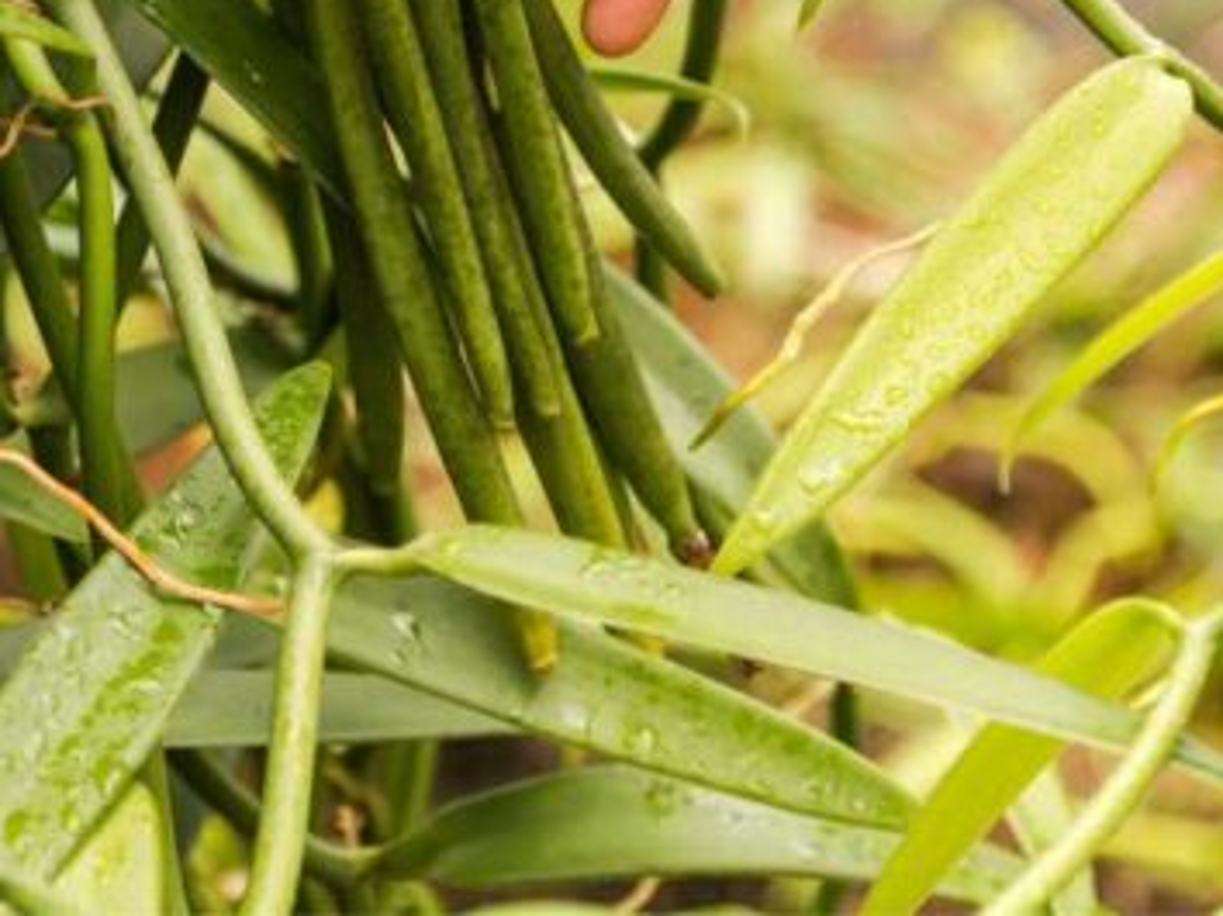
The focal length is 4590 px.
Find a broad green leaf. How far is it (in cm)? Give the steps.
Location: (768, 630)
Edges: (409, 547), (1134, 727)
Size in pixels = sqrt((1134 - 409)^2 + (727 - 547)^2) = 747 px
Actual size ≈ 14.4 cm
Distance = focal length * actual size / size in pixels = 4590 * 14.4 / 747 = 88.5 cm
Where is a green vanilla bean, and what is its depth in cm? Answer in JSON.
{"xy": [495, 209], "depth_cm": 99.5}
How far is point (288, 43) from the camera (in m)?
1.029
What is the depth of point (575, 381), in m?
1.024
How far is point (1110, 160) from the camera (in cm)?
97.0
